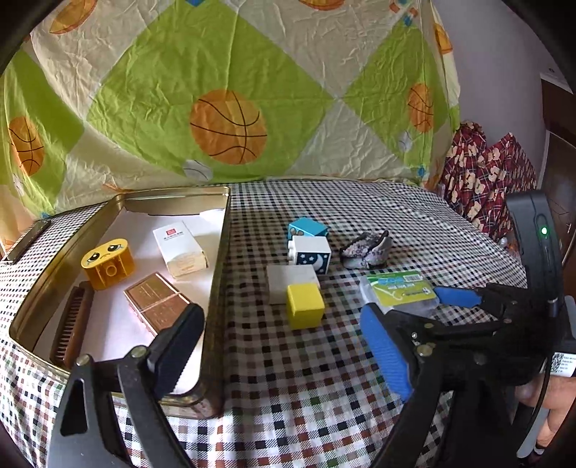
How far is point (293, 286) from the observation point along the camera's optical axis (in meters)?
0.18

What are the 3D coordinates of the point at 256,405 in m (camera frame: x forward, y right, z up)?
(0.119, -0.017, -0.107)

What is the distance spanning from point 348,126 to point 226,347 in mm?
508

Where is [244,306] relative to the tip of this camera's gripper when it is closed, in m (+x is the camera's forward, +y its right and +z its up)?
(0.063, -0.033, -0.020)

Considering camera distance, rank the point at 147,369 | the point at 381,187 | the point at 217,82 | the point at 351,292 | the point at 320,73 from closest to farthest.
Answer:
1. the point at 147,369
2. the point at 351,292
3. the point at 217,82
4. the point at 320,73
5. the point at 381,187

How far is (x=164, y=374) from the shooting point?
0.210ft

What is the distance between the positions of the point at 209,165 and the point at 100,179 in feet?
0.84

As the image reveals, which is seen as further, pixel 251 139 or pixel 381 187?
pixel 381 187

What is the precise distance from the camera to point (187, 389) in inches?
4.47

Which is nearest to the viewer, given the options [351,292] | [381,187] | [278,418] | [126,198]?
[278,418]

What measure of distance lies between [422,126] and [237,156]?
54.8 cm

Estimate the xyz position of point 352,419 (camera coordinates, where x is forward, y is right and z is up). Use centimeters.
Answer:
(11.0, 4.9, -11.8)

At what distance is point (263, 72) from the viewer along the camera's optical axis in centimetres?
32.9

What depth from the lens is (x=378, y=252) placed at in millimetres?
231

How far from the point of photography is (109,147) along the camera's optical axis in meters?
0.32

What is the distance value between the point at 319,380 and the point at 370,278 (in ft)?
0.35

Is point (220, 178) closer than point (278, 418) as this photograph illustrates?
No

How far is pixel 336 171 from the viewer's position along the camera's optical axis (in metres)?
0.51

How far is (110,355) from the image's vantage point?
0.12 m

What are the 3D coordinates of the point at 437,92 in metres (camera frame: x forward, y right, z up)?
(0.446, 0.509, 0.500)

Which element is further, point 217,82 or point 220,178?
point 220,178

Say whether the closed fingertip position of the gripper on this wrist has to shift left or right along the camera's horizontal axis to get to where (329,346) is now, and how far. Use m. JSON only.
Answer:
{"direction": "right", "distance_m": 0.039}

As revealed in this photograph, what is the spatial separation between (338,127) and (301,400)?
0.51 meters

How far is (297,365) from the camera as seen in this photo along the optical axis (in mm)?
147

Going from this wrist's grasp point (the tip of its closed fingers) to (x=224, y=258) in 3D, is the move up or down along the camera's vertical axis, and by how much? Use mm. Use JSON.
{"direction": "up", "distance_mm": 23}

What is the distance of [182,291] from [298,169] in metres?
0.39

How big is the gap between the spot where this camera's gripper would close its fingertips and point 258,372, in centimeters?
6.0
